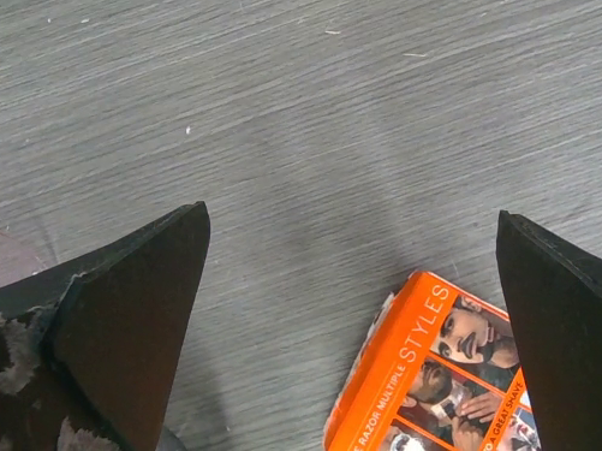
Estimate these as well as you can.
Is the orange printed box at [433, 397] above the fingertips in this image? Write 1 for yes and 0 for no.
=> 0
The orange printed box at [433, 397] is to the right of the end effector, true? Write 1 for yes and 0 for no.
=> 1
